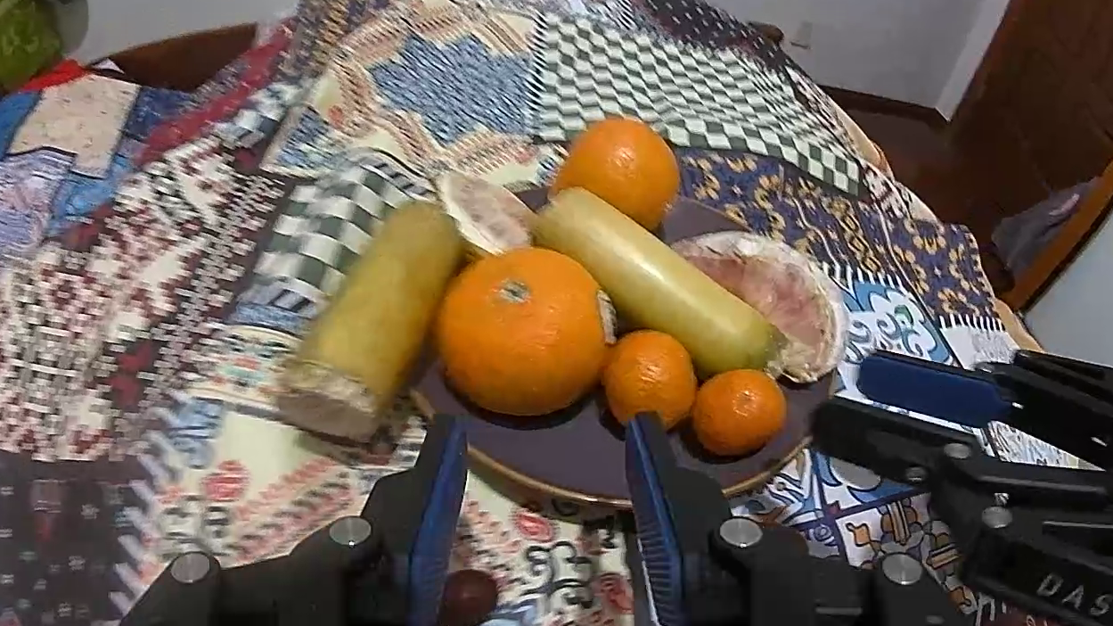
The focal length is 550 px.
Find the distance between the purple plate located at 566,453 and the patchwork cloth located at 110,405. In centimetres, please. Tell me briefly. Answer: approx 18.2 cm
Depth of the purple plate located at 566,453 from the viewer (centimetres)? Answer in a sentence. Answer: The purple plate located at 566,453 sits about 18.6 cm away.
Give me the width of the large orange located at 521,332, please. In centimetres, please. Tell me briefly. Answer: Probably around 5.7 cm.
